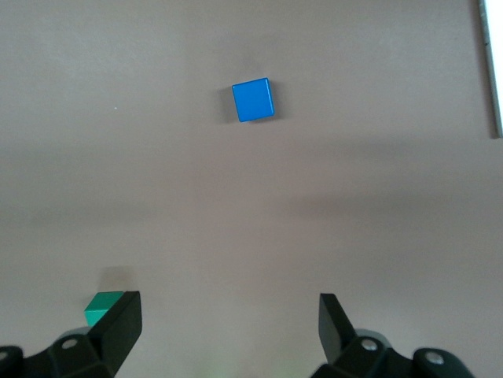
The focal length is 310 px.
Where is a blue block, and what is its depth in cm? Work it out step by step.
Location: (252, 94)
Edge pixels: (249, 81), (257, 118)
Size in the image = sqrt((257 - 249)**2 + (118 - 81)**2) = 38 px
Real size ~ 5.0 cm
Depth = focal length * real size / size in the image = 310 * 5.0 / 38 = 40.8 cm
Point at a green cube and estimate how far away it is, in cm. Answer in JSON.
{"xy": [104, 301], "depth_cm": 53.6}
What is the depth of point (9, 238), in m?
0.520
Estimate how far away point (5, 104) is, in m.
0.449
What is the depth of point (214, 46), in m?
0.429
